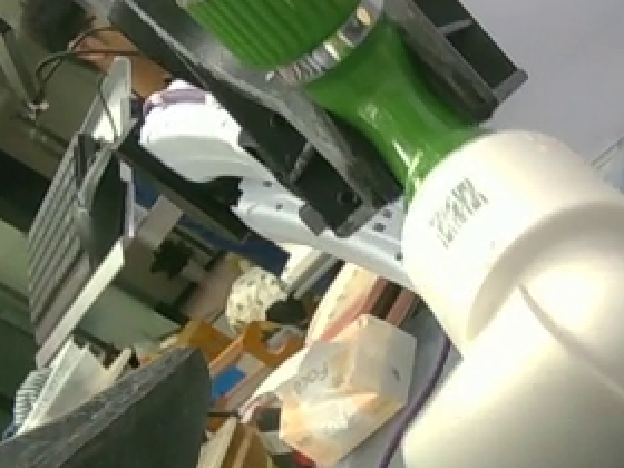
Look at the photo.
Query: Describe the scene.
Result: A close-up view shows a shiny green object with a ridged end and a metallic band, next to a large smooth white curved piece with dark printed marks. Black gripper-like parts are around the green object. Behind them is a cluttered area with a white perforated part, a purple cable and various boxes and bits, all seen at a tilt.
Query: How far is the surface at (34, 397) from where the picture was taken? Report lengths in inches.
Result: 102.3
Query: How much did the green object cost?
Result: I can't tell its price from a photo.
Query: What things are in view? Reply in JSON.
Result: ["green ridged object with a metallic band", "white curved piece with printed marks", "black gripper parts", "white part with small holes", "purple cable", "pale box-like object with handwriting", "assorted clutter"]
